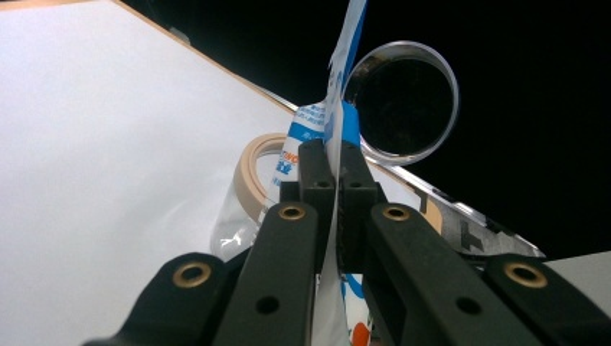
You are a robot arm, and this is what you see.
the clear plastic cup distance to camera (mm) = 211
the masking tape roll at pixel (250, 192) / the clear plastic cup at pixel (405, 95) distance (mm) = 123
